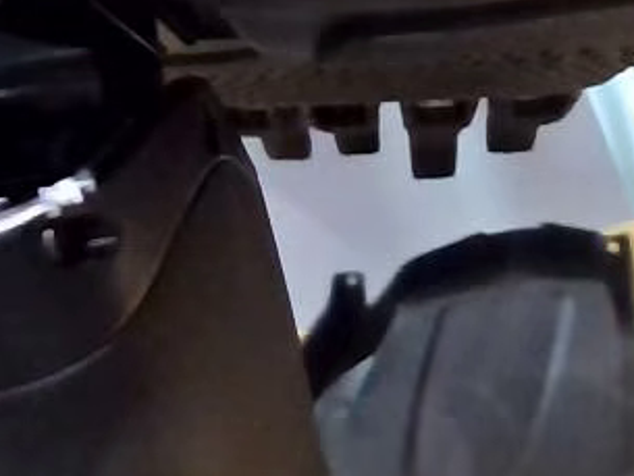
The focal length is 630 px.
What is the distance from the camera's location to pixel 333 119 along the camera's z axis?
108 millimetres

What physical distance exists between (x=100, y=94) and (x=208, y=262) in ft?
0.065

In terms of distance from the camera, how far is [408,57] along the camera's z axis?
2.71 inches

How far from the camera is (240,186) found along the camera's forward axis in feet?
0.246

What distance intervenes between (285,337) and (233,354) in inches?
0.46

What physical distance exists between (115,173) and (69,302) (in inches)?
0.46

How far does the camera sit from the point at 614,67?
0.074 metres

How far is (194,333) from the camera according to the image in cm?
6.2

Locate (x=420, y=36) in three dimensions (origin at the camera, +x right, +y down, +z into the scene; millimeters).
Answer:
(11, -21, 63)

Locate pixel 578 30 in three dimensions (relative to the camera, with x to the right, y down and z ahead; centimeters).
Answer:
(2.7, -2.2, 6.3)

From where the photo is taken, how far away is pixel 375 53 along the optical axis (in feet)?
0.220

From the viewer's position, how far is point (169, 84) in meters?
0.068

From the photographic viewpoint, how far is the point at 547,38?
0.064 m

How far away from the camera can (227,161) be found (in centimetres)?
7.3

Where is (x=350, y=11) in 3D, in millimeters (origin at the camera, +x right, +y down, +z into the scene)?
(3, -22, 59)
